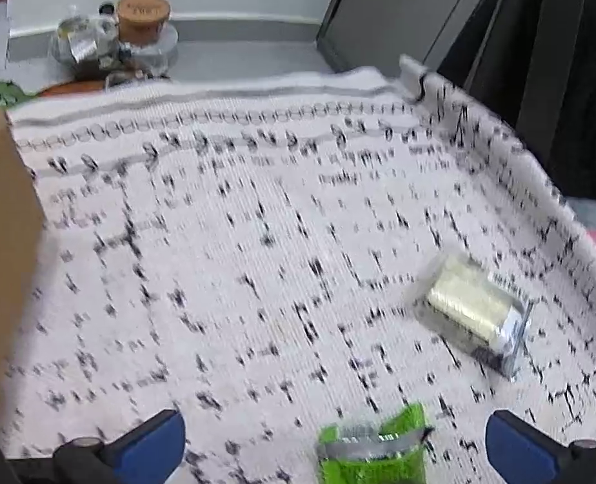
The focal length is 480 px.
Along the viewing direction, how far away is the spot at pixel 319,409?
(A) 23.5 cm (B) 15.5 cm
(A)
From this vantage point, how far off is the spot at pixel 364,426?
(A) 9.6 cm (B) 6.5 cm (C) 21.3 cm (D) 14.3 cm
(C)
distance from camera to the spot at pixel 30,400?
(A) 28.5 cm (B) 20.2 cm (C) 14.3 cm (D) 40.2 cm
(B)
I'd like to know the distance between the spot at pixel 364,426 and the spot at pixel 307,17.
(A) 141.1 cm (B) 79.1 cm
(A)
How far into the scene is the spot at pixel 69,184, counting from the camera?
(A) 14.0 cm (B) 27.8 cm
(B)
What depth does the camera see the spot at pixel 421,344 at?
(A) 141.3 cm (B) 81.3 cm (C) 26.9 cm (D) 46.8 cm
(C)
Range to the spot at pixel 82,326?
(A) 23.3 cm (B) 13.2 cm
(A)
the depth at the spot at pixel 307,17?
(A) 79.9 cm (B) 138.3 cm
(B)
